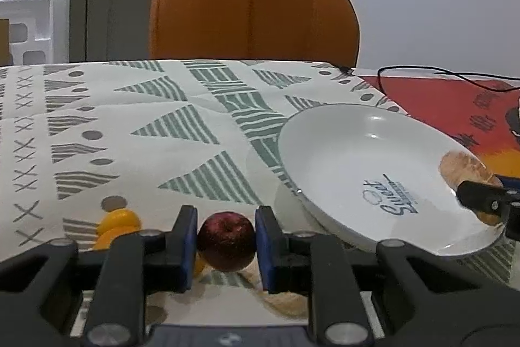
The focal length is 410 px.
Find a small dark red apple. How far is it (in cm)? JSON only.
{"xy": [227, 238], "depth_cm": 12.5}
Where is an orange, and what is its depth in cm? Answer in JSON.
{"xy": [121, 216], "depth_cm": 24.8}
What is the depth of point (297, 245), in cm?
10.4
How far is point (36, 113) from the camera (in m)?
0.370
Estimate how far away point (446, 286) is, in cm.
7.5
